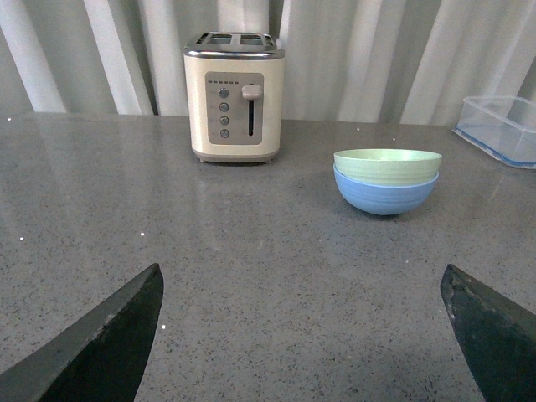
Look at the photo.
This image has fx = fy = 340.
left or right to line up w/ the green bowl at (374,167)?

Right

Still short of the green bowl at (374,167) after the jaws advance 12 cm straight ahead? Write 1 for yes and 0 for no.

1

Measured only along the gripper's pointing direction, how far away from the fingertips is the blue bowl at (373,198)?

0.282 m

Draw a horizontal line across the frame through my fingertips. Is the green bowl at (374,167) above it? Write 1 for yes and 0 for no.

1

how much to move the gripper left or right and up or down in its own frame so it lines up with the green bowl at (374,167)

Right: 0.118 m; down: 0.088 m

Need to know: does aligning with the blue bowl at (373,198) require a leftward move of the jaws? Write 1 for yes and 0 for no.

0

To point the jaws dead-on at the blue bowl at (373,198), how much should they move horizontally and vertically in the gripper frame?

Right: 0.121 m; down: 0.128 m

